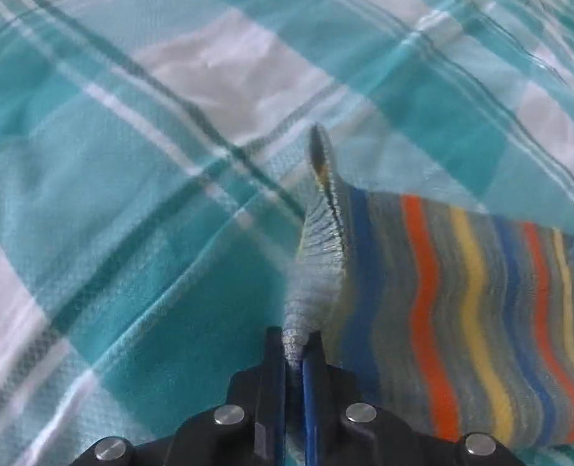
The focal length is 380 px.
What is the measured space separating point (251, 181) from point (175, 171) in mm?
29

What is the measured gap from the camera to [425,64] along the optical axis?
0.21 m

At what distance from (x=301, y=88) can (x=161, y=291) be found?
0.12m

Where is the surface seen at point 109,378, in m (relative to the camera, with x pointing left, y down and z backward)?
(0.055, 0.044, -0.103)

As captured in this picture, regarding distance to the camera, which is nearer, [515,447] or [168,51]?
[515,447]

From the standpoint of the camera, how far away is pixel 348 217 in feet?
0.48

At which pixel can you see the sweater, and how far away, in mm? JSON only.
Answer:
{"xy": [512, 319], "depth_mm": 152}

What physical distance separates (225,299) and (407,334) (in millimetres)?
67

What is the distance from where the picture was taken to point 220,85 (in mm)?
164

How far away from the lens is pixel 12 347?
0.10 metres

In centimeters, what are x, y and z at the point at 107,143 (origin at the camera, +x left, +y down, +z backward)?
(7.0, -3.5, -13.6)

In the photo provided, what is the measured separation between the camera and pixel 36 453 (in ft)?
0.28

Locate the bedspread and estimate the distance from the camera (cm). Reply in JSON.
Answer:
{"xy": [46, 176], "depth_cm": 12.4}

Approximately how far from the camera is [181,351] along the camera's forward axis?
0.11 meters

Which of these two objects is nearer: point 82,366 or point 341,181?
point 82,366

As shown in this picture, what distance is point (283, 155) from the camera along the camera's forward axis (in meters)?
0.16

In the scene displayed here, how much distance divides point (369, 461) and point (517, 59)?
348 millimetres

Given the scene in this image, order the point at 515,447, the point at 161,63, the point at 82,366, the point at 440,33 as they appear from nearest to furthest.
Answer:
the point at 82,366
the point at 515,447
the point at 161,63
the point at 440,33

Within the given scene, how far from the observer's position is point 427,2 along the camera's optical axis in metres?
0.27
